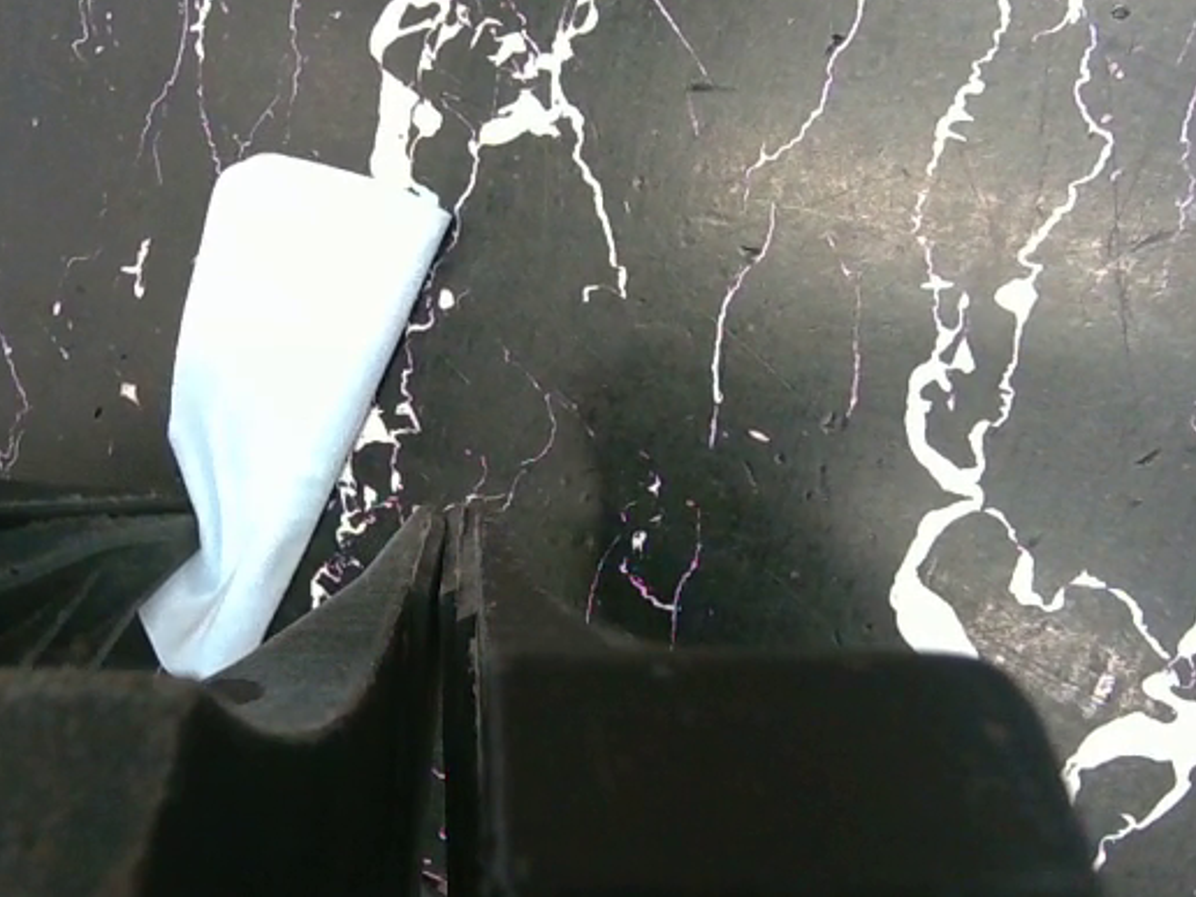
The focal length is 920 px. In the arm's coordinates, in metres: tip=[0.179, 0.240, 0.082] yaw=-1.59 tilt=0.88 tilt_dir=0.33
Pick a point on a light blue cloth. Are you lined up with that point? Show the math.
Light blue cloth: pixel (318, 253)
Going straight down, the gripper lands at: (567, 471)
Offset right in the picture ≈ -0.064 m
Offset up in the picture ≈ 0.052 m
Picture right, in the arm's axes = (cos(yaw), sin(yaw)) = (cos(-1.59), sin(-1.59)) = (-0.019, -1.000)
Picture up, in the arm's axes = (-sin(yaw), cos(yaw)) = (1.000, -0.019)
Move = offset right · picture right + offset up · picture up = -0.064 · (-0.019, -1.000) + 0.052 · (1.000, -0.019) = (0.053, 0.063) m
Goal = tip + move = (0.179, 0.240) + (0.053, 0.063) = (0.232, 0.303) m
Length of the move = √(0.053² + 0.063²) = 0.082 m
Lined up (within 0.02 m)? 0.082 ≥ 0.02, so no
